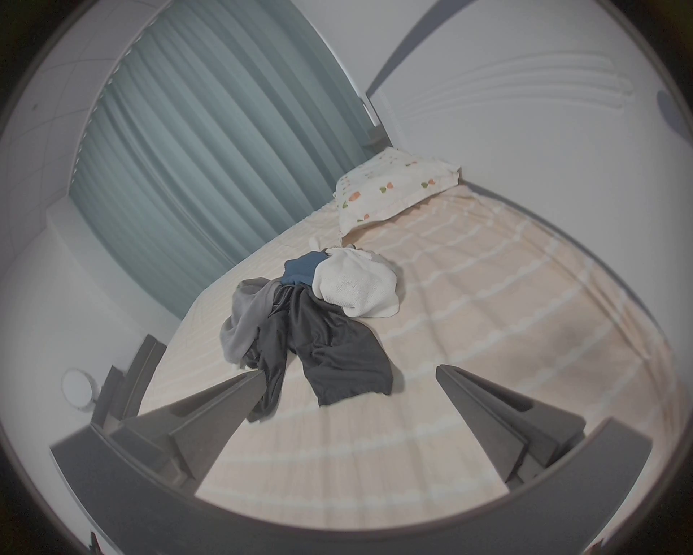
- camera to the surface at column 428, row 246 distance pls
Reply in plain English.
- Its depth is about 39.7cm.
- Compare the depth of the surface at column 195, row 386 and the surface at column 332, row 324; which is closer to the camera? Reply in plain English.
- The surface at column 332, row 324 is closer to the camera.
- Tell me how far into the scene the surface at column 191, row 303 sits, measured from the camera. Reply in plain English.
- The surface at column 191, row 303 sits about 204.5cm away.
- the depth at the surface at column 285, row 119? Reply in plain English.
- Roughly 103.0cm.
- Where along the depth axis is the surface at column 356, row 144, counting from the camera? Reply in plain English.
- 119.6cm or so.
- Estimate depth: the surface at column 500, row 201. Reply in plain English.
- Roughly 33.5cm.
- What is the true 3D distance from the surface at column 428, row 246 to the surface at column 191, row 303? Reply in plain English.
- Estimated: 282.1cm.
